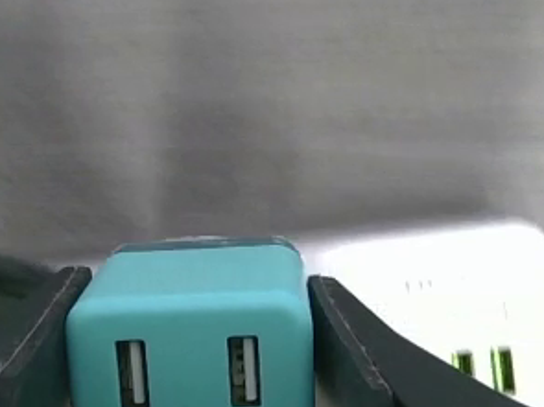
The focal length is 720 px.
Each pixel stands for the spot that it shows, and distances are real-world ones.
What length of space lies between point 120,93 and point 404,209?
9.2 centimetres

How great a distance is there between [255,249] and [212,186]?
7.8 cm

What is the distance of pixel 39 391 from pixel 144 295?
2.4 centimetres

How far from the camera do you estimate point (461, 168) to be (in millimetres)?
212

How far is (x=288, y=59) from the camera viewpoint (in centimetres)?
21.4

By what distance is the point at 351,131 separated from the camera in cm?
21.4

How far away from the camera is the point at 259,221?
0.22 meters

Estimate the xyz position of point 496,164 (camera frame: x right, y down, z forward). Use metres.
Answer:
(0.064, -0.011, 0.211)

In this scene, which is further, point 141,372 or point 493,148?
point 493,148

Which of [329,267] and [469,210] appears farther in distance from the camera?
[469,210]

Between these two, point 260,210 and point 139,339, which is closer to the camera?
point 139,339

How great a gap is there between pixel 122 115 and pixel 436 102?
0.09m

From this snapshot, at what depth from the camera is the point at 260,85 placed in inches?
8.47

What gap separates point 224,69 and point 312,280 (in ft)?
0.31

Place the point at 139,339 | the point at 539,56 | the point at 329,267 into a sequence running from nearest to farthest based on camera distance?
the point at 139,339
the point at 329,267
the point at 539,56

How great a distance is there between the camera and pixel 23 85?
0.22 metres

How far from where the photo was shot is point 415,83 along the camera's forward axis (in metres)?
0.21

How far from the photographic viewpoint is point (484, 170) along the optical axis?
8.33 inches

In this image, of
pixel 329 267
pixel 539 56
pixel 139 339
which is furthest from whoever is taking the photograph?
pixel 539 56

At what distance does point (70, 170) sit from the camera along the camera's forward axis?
0.721ft

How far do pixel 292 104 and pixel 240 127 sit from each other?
1.7 centimetres

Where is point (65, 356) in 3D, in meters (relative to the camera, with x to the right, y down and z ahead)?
(-0.033, 0.024, 0.113)

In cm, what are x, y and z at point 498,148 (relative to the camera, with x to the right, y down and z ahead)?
(6.4, -1.6, 21.1)
